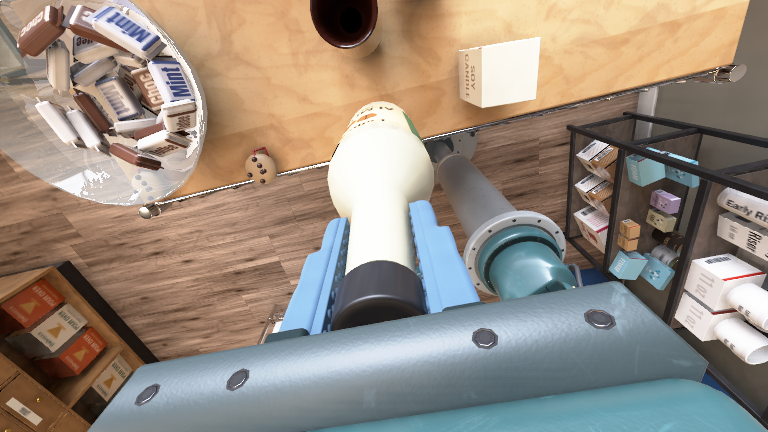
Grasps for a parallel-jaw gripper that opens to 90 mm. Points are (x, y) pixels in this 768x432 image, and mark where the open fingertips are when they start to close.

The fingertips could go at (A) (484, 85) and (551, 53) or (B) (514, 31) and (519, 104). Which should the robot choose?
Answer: B

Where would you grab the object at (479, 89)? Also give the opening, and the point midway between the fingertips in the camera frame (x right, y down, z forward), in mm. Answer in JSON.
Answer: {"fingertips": [[498, 113], [499, 28]], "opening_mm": 89, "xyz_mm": [132, -163, 338]}

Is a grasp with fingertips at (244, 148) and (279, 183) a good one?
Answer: Yes

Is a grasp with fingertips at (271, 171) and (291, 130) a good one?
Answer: No

